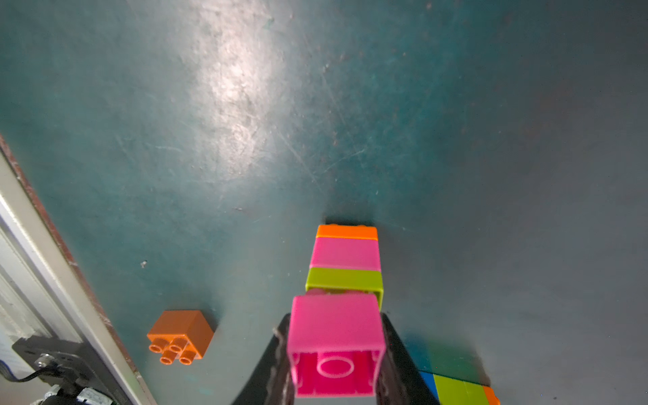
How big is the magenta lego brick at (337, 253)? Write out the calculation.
Real span ~ 3.1 cm
Edges: (313, 252), (379, 255)
Span in pixels = sqrt((379 - 313)**2 + (255 - 252)**2) = 66 px
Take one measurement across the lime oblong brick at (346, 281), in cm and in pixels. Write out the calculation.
Real span ~ 3.1 cm
Edges: (308, 273), (383, 290)
Span in pixels = sqrt((383 - 308)**2 + (290 - 273)**2) = 77 px
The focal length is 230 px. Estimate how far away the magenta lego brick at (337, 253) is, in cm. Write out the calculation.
Depth = focal length * real span / span in pixels = 230 * 3.1 / 66 = 10.8 cm
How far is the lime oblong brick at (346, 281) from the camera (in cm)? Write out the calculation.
Depth = focal length * real span / span in pixels = 230 * 3.1 / 77 = 9.3 cm
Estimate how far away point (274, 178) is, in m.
0.121
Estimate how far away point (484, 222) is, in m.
0.123
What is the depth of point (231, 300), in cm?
17.4
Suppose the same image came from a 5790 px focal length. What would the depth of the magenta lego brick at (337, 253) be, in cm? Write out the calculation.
Depth = focal length * real span / span in pixels = 5790 * 3.1 / 66 = 272.0 cm
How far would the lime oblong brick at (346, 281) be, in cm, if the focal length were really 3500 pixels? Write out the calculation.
Depth = focal length * real span / span in pixels = 3500 * 3.1 / 77 = 140.9 cm
